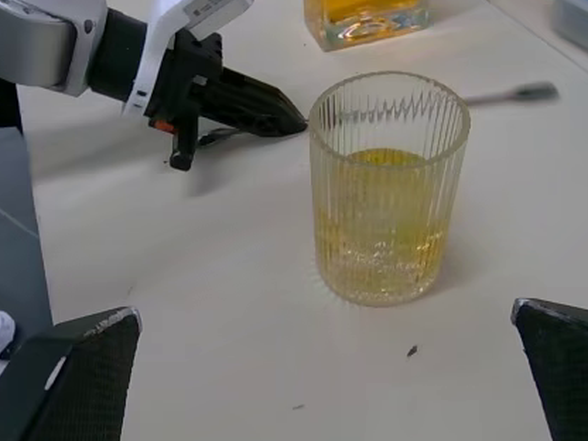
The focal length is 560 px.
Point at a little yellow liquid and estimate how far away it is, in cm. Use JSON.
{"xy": [380, 216], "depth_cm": 23.9}
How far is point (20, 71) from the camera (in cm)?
30.1
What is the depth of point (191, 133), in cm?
33.7
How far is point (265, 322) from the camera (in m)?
0.282
